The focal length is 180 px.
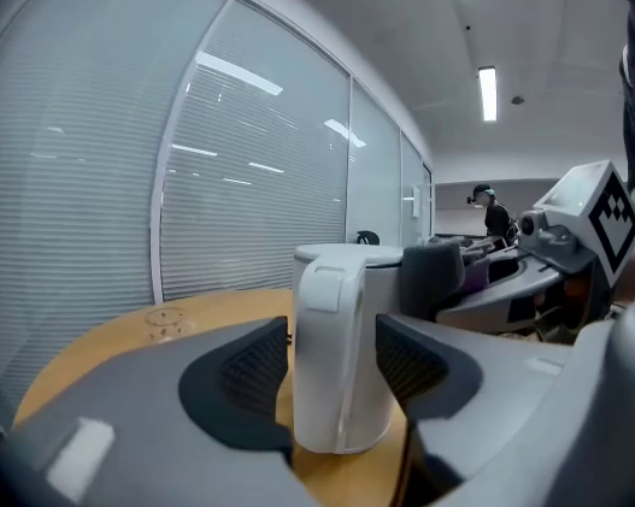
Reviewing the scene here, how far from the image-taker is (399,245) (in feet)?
6.850

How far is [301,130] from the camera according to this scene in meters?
0.928

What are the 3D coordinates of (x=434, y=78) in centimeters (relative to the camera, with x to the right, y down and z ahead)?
(164.2, -251.7, 158.2)

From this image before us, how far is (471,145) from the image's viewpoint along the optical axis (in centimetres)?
261.5

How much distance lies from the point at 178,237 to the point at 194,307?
0.271 m

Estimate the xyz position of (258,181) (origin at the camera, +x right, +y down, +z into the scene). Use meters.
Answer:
(-0.290, -0.341, 0.821)

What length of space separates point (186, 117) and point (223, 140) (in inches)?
7.38

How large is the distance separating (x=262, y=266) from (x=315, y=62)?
1.414 meters

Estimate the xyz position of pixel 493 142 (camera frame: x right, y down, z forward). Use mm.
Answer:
(3624, -2229, 2305)

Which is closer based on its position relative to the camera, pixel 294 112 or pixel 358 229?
pixel 294 112

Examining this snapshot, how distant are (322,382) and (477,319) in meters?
0.117

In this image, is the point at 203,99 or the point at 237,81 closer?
the point at 203,99

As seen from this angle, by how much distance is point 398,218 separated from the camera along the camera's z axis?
6.510 feet

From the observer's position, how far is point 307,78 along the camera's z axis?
0.870 metres

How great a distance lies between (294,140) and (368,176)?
0.789m

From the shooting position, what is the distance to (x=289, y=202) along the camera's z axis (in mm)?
960

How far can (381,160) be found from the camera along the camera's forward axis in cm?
159.0

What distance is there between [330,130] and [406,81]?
6.932 ft

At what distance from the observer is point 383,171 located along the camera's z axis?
164.4cm

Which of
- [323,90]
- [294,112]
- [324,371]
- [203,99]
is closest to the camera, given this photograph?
[324,371]

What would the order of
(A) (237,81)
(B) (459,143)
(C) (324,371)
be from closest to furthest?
(C) (324,371) < (A) (237,81) < (B) (459,143)

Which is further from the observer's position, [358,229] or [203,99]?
[358,229]

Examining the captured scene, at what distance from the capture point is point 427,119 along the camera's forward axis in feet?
8.125
